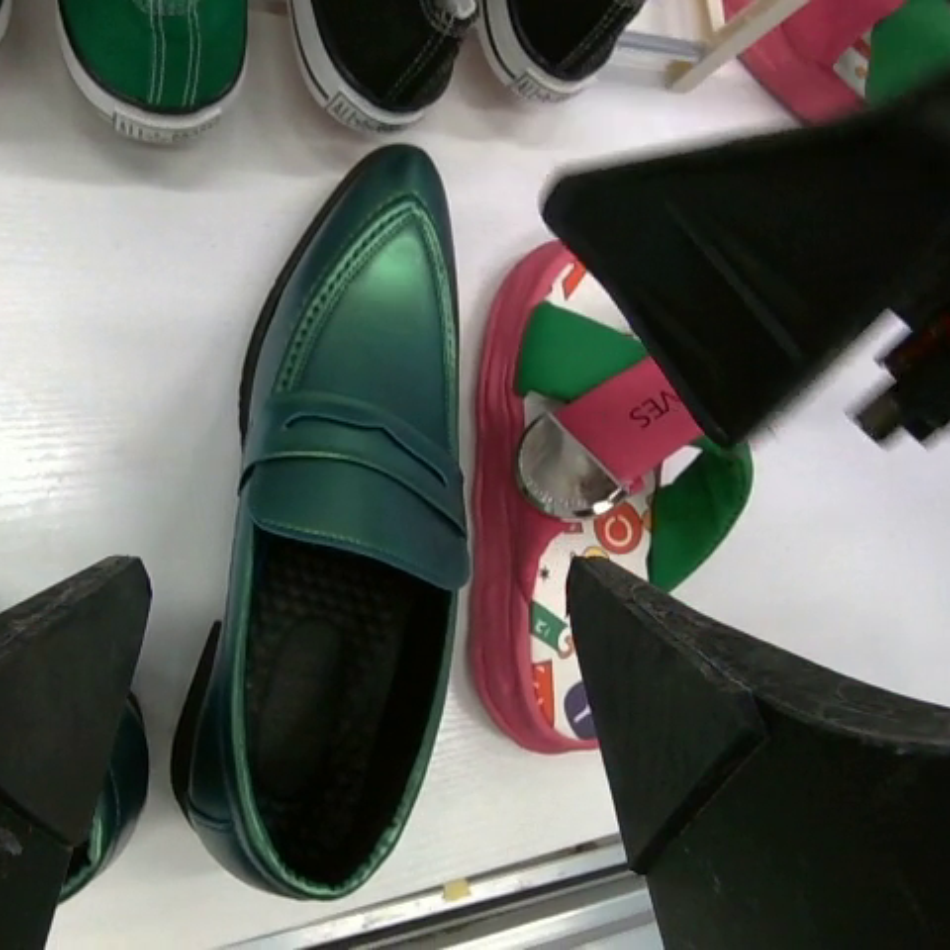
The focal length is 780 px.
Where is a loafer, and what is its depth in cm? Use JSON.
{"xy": [343, 495], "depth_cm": 26.1}
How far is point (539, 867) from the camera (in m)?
0.38
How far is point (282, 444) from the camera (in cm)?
27.1
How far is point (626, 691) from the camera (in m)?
0.12
